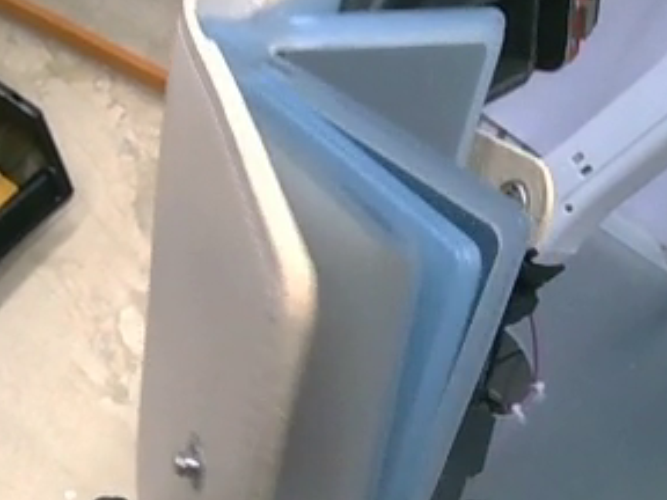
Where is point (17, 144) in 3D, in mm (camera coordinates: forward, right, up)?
(628, -214, 70)

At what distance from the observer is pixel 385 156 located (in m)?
0.120

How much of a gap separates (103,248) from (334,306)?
572 millimetres

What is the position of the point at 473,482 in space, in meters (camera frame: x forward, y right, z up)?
(0.680, 0.109, -0.180)

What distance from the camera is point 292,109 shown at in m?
0.130

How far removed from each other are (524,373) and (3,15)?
511 millimetres

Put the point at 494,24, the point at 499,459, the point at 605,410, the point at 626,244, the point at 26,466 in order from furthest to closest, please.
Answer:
the point at 626,244, the point at 605,410, the point at 499,459, the point at 26,466, the point at 494,24

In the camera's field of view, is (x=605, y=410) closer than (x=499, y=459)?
No

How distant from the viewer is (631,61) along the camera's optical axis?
2.858 ft

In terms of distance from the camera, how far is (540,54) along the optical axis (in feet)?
0.756

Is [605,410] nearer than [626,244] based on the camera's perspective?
Yes

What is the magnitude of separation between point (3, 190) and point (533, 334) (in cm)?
45.5

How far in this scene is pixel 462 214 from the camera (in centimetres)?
11.1

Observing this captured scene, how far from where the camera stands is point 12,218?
597 mm

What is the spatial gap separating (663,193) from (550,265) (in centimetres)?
37.9

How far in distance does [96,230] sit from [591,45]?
1.630 feet

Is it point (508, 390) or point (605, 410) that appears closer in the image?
point (508, 390)

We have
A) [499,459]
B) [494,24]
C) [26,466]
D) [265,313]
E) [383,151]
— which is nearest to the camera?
[265,313]

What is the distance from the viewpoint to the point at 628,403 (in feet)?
2.666

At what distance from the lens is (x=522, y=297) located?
2.110 feet

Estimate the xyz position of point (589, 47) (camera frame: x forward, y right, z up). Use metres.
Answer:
(0.876, 0.242, 0.188)

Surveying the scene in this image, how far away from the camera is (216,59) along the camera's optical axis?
0.126 m

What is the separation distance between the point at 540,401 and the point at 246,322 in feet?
2.291
